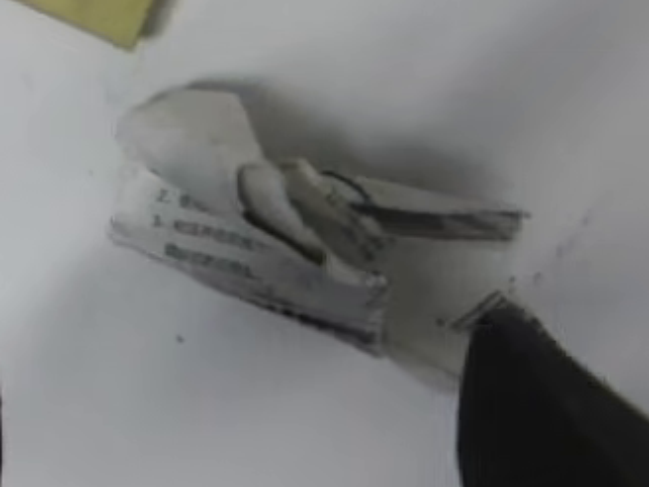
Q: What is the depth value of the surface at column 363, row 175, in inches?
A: around 6.8 inches
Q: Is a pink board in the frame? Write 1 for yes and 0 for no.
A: 0
